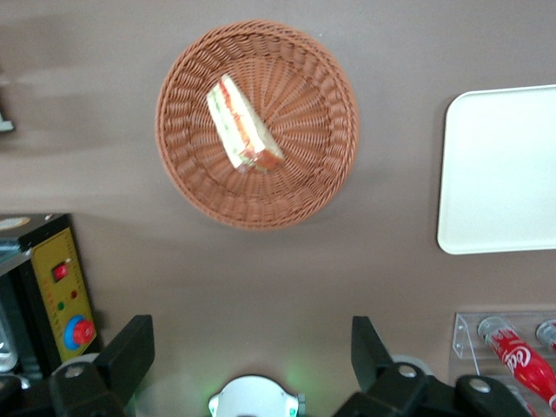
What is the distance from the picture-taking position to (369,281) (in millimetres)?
617

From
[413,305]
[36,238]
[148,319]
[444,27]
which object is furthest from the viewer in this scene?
[413,305]

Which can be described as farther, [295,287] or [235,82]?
[295,287]

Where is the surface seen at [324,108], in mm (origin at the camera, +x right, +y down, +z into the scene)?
(67, -160, 512)

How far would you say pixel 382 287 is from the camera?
2.036 ft

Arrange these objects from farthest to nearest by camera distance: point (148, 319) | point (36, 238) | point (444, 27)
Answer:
point (36, 238) → point (444, 27) → point (148, 319)

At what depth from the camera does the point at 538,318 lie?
62.6 cm

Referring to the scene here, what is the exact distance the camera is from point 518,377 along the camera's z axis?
0.533m

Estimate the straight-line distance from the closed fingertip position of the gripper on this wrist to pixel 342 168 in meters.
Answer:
0.367

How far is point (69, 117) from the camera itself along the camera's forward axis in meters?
0.546

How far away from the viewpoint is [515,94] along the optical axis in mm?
504

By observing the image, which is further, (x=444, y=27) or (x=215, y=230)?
(x=215, y=230)

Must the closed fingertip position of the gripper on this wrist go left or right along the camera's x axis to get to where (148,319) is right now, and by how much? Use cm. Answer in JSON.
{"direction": "left", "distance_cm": 4.4}

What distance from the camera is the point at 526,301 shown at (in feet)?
2.027

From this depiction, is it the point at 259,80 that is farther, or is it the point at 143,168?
the point at 143,168

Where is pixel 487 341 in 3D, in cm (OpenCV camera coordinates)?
(38.0, 23.6, 61.3)

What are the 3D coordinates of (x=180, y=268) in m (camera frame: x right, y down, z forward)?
(-0.186, 0.104, 0.626)

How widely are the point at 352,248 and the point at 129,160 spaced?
1.347 feet

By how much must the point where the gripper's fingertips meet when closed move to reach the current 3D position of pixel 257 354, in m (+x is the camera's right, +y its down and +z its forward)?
(-0.034, 0.233, 0.518)

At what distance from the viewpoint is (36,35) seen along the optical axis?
1.668 ft

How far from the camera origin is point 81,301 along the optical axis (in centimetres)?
62.8

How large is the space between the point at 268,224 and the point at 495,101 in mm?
395

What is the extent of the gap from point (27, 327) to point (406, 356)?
667 millimetres

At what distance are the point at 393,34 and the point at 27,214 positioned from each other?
2.244 feet

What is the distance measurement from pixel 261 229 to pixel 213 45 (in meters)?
0.275

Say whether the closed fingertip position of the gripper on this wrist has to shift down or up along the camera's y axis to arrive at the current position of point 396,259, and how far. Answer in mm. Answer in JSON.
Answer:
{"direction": "down", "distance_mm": 30}

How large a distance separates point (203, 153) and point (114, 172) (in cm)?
16.4
